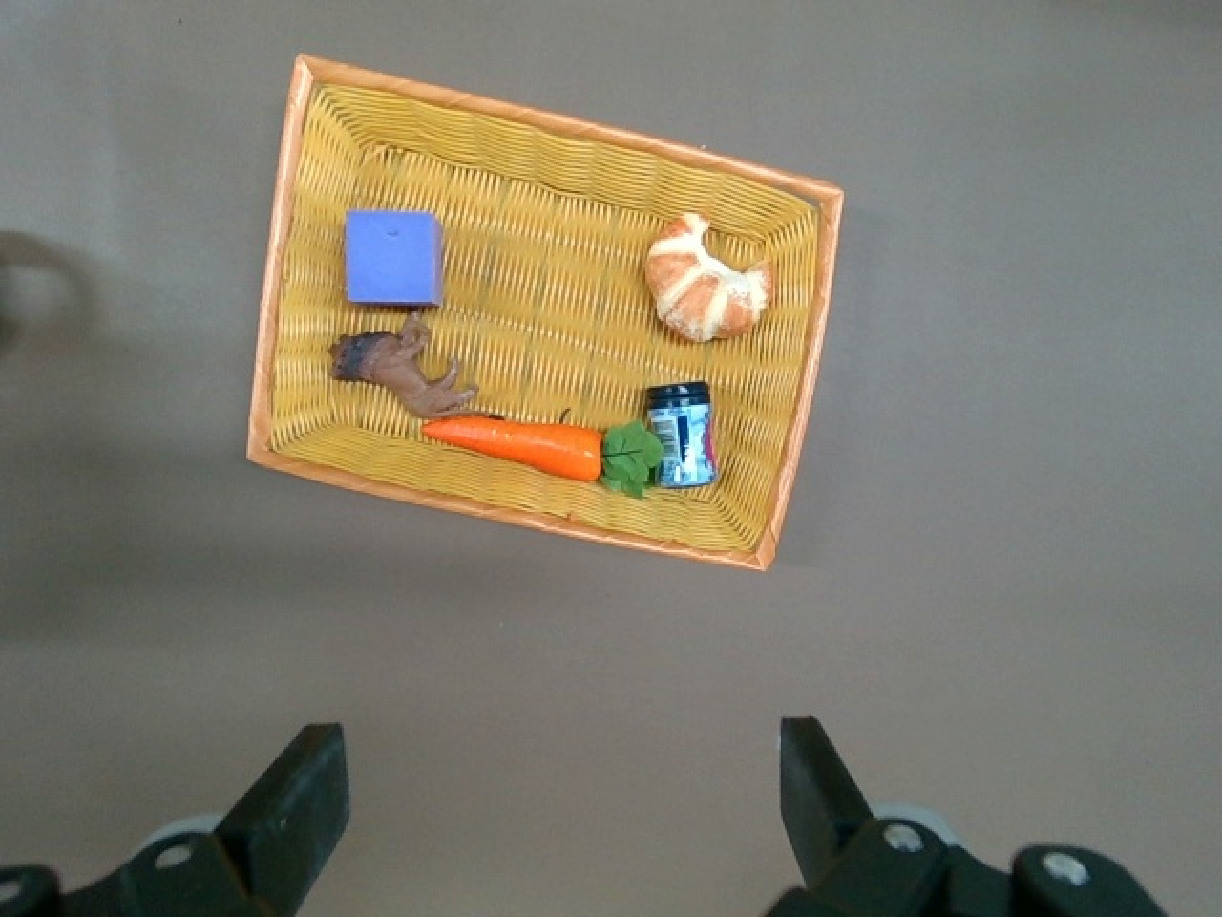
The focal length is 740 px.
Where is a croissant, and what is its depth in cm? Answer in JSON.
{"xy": [707, 300], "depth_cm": 55.0}
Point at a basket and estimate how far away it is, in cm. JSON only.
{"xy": [548, 201], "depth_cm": 58.0}
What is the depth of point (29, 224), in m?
0.561
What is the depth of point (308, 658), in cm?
60.4
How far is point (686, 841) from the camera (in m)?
0.640
